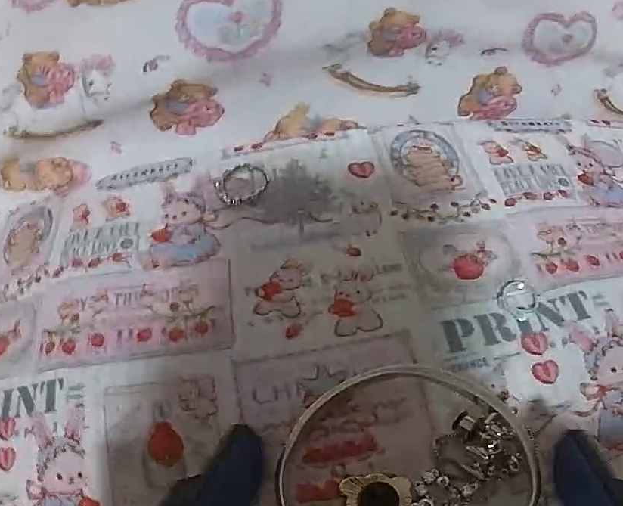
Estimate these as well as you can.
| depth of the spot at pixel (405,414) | 122 mm |
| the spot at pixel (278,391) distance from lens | 128 mm |
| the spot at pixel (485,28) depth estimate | 160 mm |
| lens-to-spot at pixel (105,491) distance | 111 mm |
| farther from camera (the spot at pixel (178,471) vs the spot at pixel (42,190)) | The spot at pixel (42,190) |
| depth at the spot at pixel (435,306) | 142 mm |
